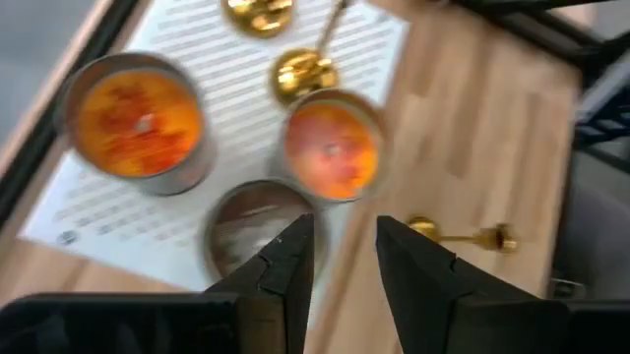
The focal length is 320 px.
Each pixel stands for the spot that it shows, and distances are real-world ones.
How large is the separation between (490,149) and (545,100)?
0.16 meters

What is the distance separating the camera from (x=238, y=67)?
28.3cm

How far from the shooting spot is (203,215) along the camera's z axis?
0.844 ft

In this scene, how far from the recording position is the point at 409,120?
1.610 ft

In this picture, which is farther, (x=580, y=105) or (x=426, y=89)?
(x=580, y=105)

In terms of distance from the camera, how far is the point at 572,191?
540 millimetres

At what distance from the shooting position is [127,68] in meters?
0.19

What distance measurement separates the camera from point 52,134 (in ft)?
1.24

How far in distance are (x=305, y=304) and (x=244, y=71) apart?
247mm

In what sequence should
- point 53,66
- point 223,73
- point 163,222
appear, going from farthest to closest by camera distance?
point 53,66 → point 223,73 → point 163,222

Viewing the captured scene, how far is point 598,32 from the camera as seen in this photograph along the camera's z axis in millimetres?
593

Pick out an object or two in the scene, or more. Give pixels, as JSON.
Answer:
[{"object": "grey tin", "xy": [258, 221]}]

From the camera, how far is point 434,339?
0.07 meters

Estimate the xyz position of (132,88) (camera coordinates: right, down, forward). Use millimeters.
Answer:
(-111, -55, 191)

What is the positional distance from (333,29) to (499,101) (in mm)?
370

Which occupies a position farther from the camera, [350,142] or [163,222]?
[163,222]

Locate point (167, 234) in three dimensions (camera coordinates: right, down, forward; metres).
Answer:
(-0.117, 0.043, 0.249)

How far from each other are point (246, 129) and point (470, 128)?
1.283 feet
